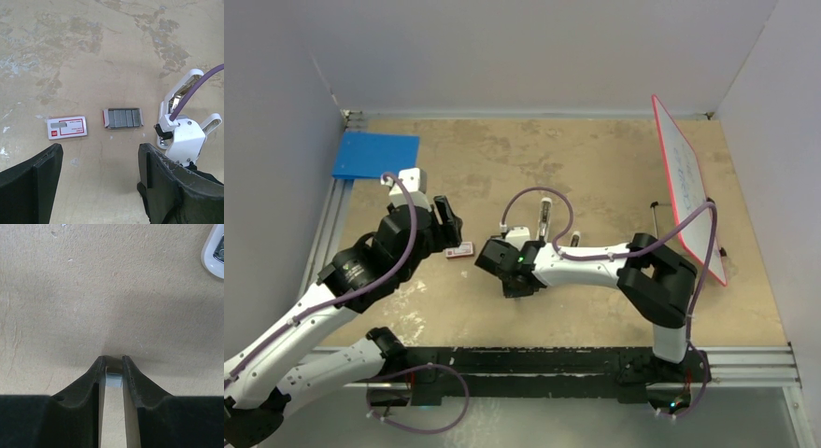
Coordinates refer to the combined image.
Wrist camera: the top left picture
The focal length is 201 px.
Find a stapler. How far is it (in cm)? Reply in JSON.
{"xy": [180, 89], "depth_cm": 38.8}
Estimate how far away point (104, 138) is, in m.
0.395
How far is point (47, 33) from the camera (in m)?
0.407
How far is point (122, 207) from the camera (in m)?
0.376
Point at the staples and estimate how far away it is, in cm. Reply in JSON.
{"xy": [123, 118], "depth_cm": 40.6}
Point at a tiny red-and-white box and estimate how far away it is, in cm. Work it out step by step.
Pixel: (67, 127)
Endpoints: (48, 129), (85, 125)
Apparent size = sqrt((85 - 48)^2 + (129 - 125)^2) = 37 px
Real size ≈ 6.7 cm
Distance from the camera = focal length * real size / apparent size = 201 * 6.7 / 37 = 36.4 cm
